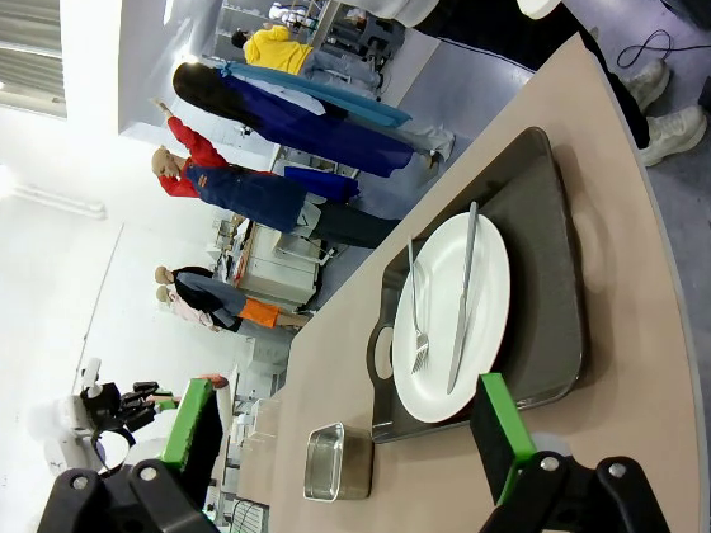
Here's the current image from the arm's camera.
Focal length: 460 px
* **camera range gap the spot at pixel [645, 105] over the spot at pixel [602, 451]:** 0.95 meters
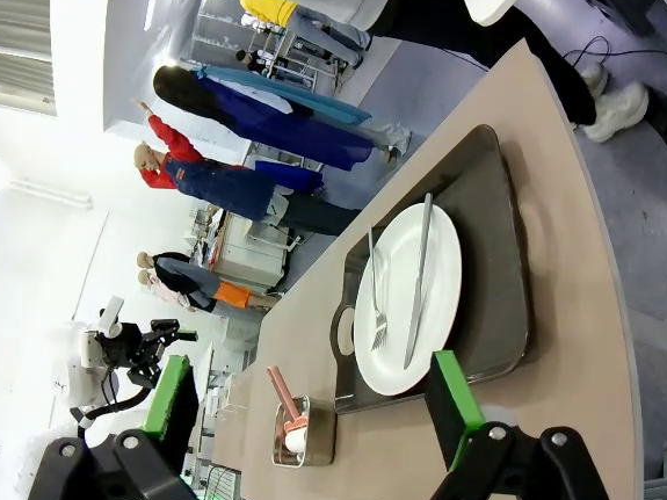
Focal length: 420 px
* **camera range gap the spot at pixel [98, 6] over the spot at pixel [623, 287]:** 1.64 meters
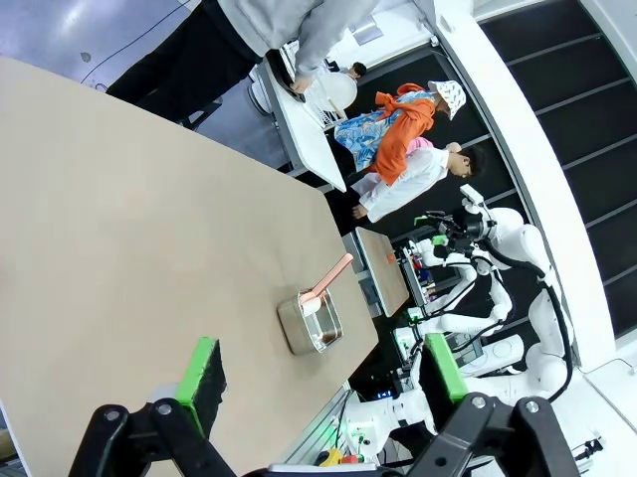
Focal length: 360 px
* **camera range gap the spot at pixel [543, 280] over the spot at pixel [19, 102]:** 0.50 meters
